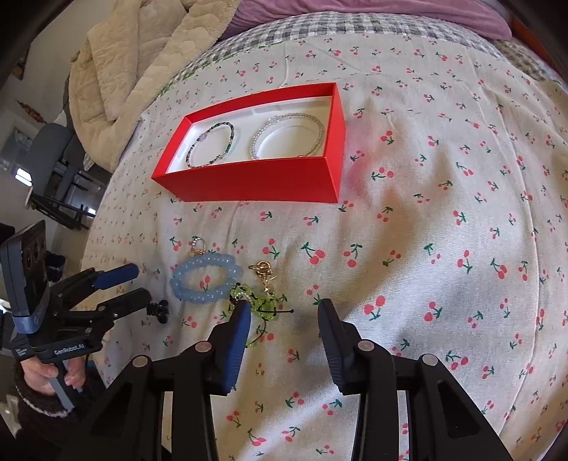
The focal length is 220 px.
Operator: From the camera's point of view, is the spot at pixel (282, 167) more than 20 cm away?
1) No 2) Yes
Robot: 1
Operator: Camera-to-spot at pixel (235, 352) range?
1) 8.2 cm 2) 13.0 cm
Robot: 1
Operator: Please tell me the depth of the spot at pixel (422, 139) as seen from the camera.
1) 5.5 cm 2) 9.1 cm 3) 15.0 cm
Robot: 3
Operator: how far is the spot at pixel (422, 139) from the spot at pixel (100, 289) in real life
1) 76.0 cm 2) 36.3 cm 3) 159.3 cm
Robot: 2
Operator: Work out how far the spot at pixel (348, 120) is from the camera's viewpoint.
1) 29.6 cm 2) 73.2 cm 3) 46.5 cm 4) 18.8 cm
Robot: 4
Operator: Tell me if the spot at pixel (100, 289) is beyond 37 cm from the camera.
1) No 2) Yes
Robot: 1
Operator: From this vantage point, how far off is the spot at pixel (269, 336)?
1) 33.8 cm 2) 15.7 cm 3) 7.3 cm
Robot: 2
